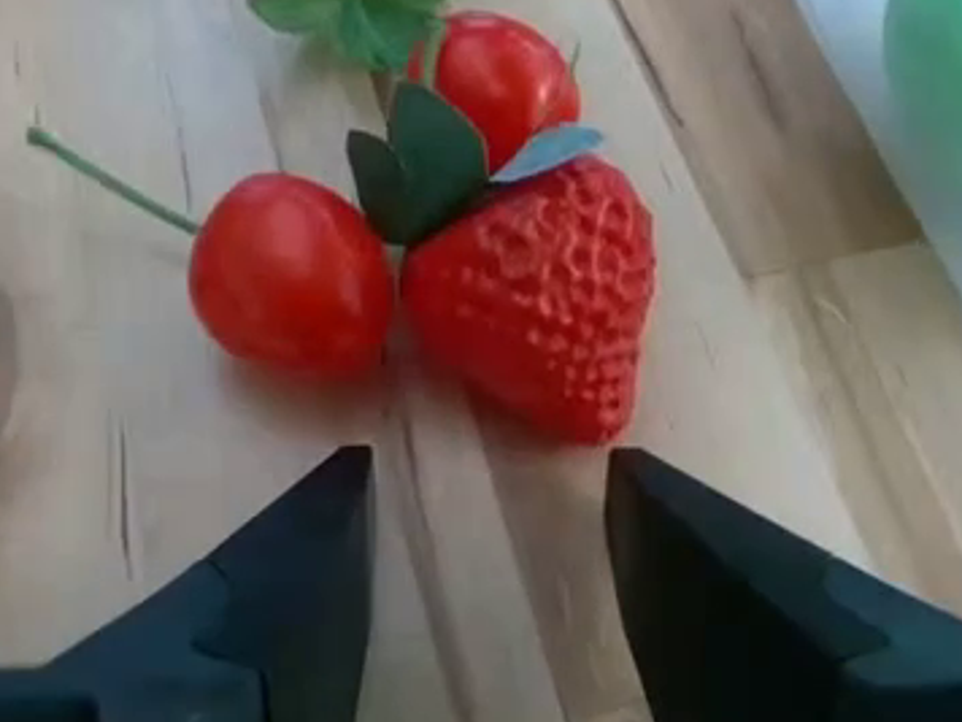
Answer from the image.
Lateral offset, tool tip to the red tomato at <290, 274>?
25mm left.
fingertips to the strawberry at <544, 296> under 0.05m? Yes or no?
Yes.
